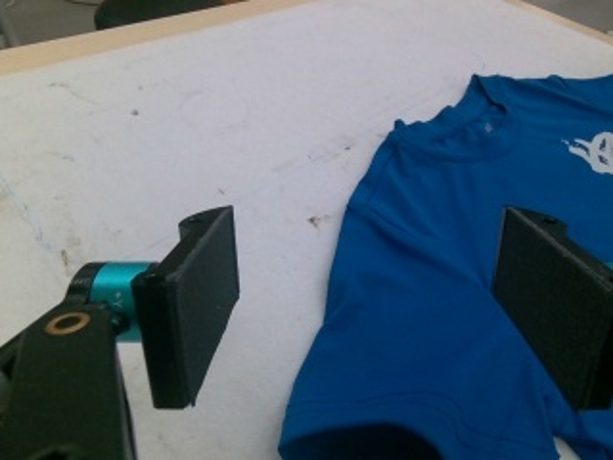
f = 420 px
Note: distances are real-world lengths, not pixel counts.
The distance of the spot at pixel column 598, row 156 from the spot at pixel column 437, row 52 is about 7.4 inches.
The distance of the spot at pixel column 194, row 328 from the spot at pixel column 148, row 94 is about 11.1 inches.
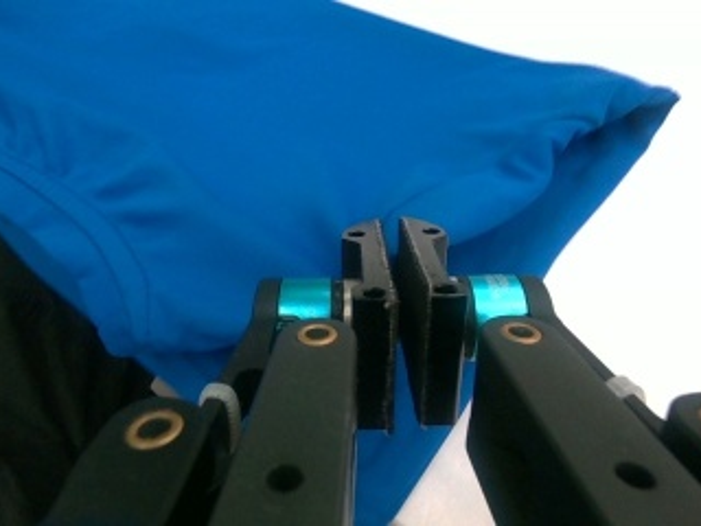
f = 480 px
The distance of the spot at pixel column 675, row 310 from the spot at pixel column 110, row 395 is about 14.5 inches.
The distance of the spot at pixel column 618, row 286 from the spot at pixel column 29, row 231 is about 9.5 inches.
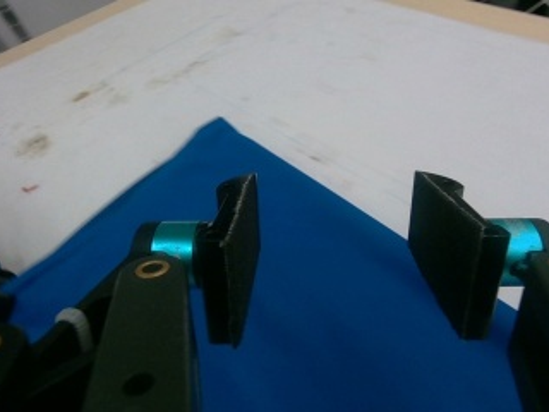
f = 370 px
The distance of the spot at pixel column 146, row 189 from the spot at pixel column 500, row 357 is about 8.5 inches.
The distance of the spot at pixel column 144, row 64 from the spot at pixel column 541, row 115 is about 13.5 inches.
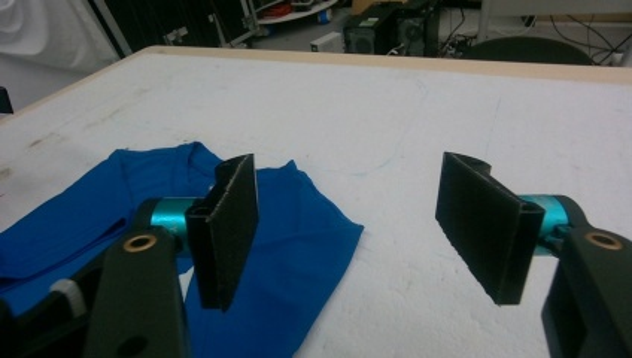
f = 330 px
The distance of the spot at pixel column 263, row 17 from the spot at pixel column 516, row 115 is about 98.0 inches.
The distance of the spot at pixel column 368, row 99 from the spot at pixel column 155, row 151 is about 9.5 inches.
